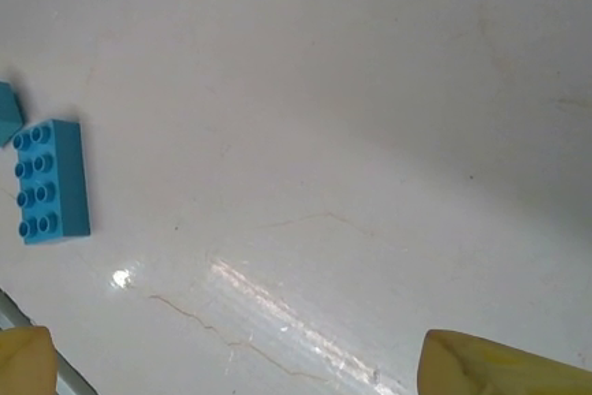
Relative to my fingers, the small blue brick at (51, 175) is on my left.
In the gripper's forward direction, the gap from the tips to the small blue brick at (51, 175) measures seven inches.
